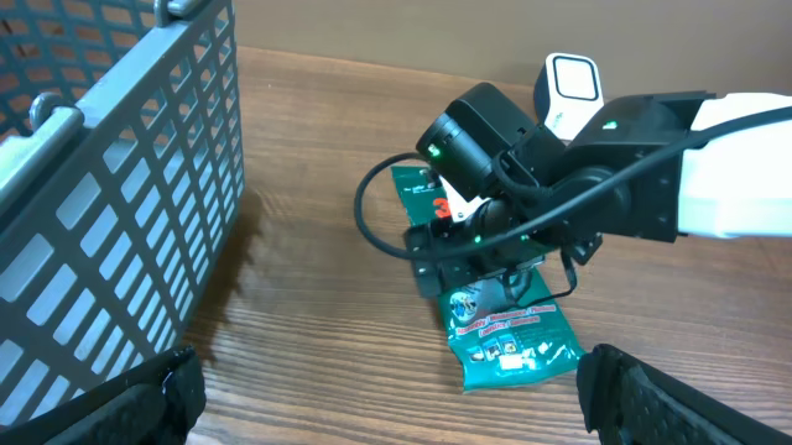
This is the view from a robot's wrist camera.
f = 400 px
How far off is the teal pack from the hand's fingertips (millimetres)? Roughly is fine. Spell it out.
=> three hundred twenty-six millimetres
